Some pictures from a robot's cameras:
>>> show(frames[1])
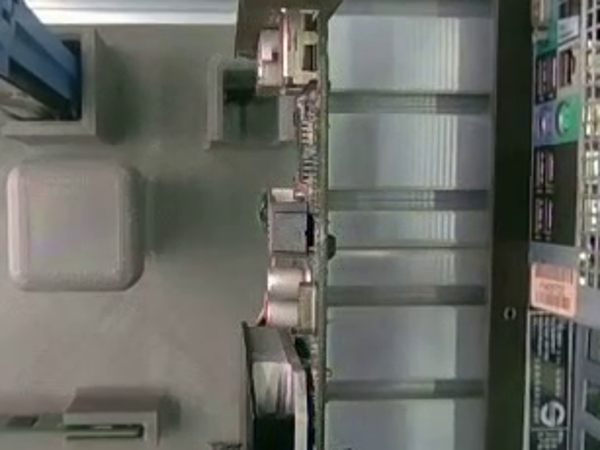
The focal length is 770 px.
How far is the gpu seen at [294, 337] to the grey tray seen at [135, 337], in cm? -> 16.9 centimeters
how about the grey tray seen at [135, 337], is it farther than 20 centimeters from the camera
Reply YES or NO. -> YES
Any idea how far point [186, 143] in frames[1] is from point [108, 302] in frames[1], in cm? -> 7.1 centimeters
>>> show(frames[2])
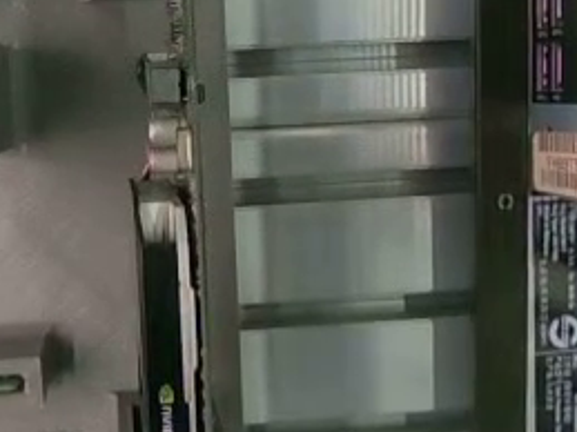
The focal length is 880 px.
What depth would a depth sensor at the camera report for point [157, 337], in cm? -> 19.3 centimeters
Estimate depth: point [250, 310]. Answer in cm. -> 28.1 centimeters
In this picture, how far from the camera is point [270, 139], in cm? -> 27.5 centimeters
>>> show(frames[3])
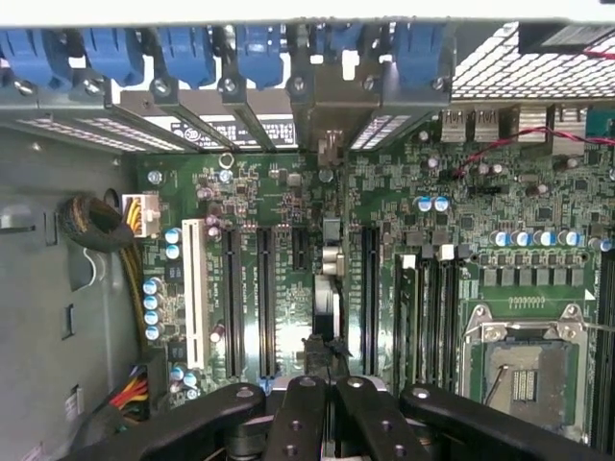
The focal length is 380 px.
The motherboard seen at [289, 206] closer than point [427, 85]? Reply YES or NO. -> NO
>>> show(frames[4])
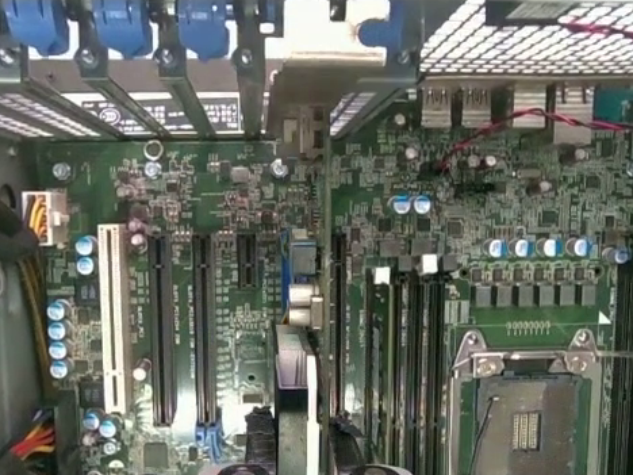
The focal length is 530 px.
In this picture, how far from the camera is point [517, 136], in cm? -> 25.8 centimeters
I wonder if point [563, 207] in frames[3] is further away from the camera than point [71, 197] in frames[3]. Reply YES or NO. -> YES
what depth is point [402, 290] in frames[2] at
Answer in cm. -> 28.9 centimeters
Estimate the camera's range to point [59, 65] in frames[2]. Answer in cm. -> 25.4 centimeters
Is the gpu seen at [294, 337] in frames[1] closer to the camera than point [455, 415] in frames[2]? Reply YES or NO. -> YES
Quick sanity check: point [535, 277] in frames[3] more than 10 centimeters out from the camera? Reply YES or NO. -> YES
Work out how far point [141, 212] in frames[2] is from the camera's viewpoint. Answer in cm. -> 19.5 centimeters
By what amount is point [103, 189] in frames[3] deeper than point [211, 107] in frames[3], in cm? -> 6.7 centimeters
